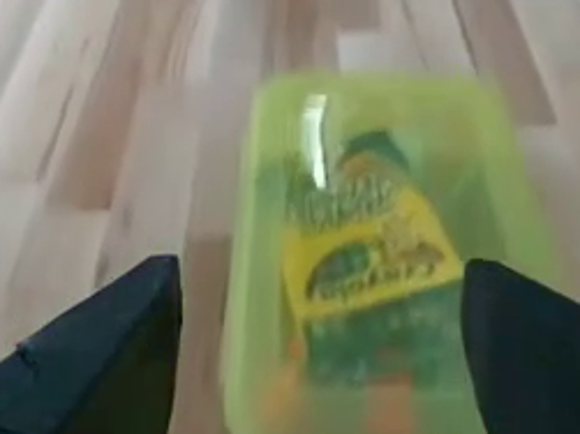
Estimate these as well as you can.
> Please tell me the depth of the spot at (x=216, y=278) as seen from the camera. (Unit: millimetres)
The spot at (x=216, y=278) sits about 380 millimetres away.
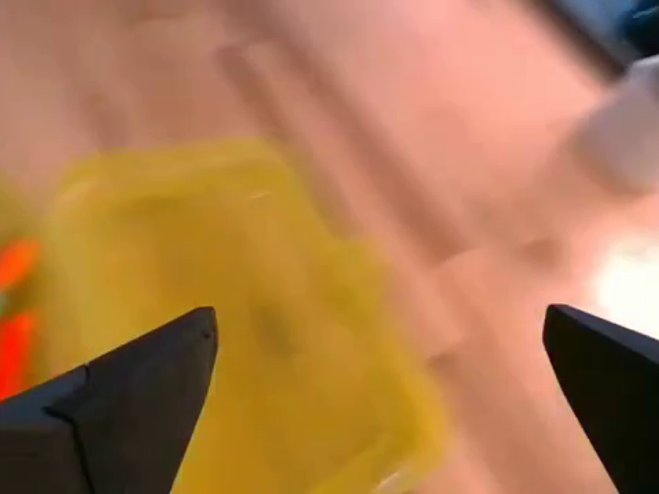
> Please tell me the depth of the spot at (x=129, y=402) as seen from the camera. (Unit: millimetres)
The spot at (x=129, y=402) sits about 72 millimetres away.
